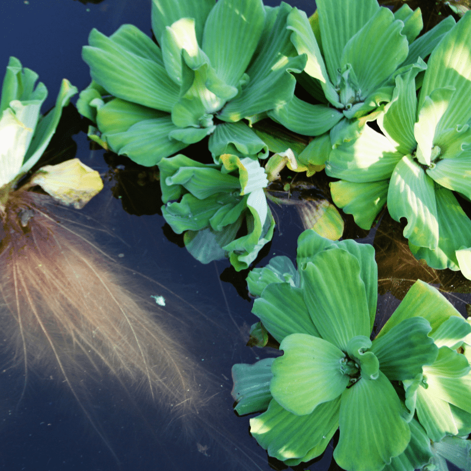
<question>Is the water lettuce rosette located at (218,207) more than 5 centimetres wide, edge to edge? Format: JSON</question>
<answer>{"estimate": true}</answer>
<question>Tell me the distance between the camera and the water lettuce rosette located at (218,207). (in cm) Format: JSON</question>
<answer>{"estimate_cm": 51.2}</answer>
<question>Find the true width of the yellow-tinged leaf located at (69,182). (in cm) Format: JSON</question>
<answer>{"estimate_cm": 3.9}</answer>
